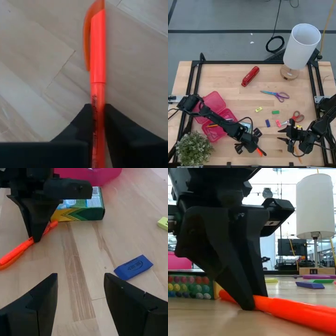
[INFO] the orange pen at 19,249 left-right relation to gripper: left
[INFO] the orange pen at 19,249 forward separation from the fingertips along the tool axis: 133 mm
